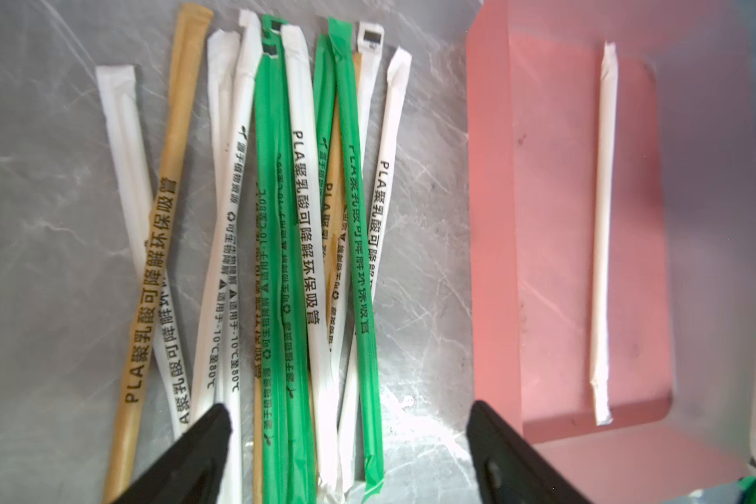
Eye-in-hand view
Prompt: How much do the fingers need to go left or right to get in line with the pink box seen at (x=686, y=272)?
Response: Should be 0.251m right.

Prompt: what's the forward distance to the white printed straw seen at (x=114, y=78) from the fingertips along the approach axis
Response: 0.092m.

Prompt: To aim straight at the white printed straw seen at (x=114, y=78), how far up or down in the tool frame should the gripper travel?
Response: Nudge it 0.096m up.

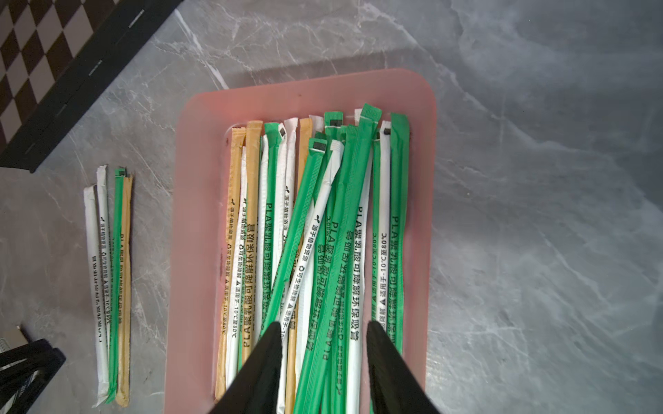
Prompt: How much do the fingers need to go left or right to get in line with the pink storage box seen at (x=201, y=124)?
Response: Should be 0.107m left.

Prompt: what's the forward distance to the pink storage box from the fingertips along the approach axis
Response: 0.141m.

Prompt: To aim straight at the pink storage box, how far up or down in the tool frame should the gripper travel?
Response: Nudge it 0.056m up.

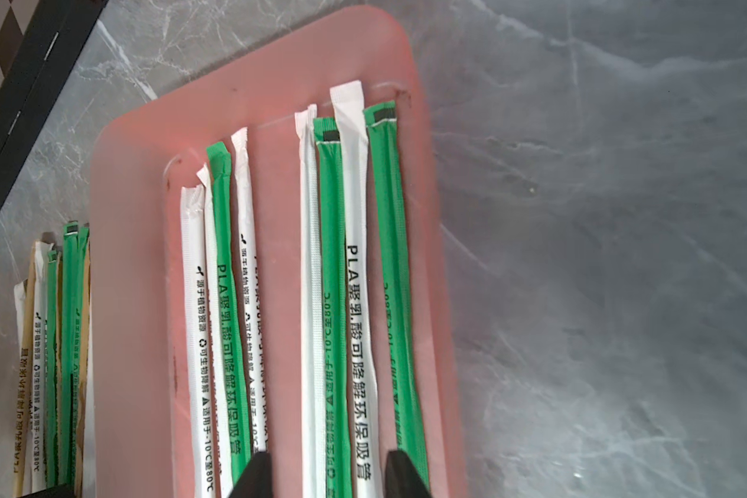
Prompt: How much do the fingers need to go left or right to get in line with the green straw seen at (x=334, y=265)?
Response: Should be 0.001m right.

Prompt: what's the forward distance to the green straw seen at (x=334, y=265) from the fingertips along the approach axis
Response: 0.092m.

